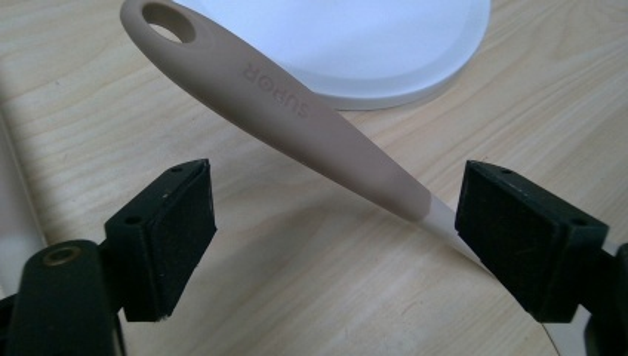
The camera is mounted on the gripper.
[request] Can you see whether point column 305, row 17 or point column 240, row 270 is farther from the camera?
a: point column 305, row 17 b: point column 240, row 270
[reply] a
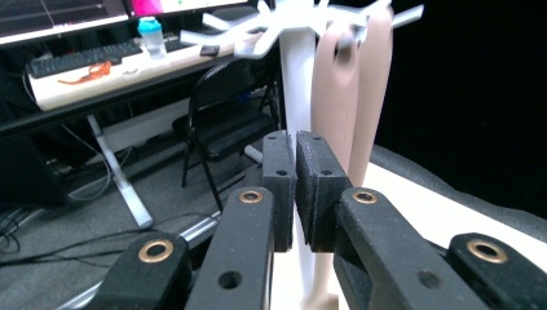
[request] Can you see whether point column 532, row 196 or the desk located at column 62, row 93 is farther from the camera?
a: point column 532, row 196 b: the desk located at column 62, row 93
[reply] a
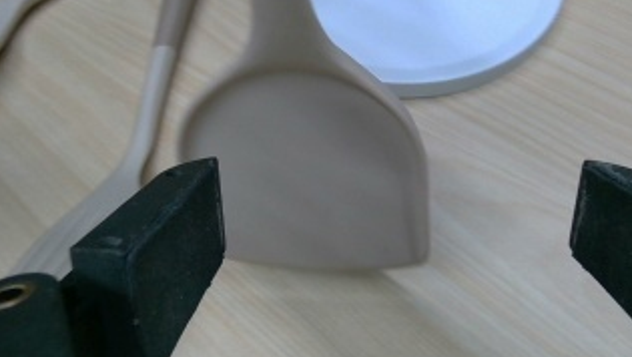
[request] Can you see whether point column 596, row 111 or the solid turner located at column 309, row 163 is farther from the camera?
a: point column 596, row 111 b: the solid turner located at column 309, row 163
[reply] a
